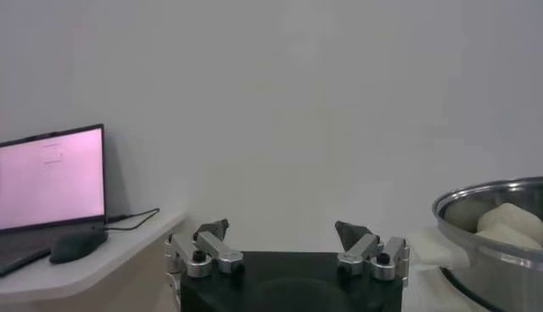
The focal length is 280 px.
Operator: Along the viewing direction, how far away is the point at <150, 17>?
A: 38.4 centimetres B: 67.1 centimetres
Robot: B
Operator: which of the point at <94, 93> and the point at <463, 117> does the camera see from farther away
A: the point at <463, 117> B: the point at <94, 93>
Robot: B
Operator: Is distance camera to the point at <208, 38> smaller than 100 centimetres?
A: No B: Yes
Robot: B
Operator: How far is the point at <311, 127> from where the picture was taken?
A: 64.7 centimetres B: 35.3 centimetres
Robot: A
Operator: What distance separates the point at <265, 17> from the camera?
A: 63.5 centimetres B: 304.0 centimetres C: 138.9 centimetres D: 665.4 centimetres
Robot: A
